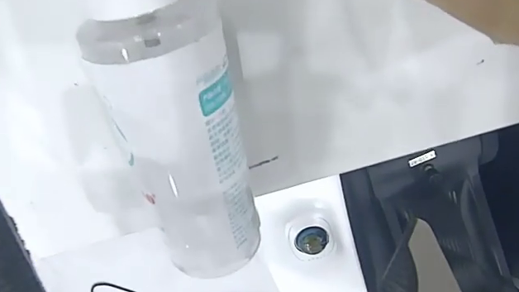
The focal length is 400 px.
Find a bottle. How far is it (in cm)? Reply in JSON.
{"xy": [150, 40], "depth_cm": 9.5}
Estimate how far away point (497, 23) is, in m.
0.082
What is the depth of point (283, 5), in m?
0.125
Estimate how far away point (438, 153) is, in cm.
61.3
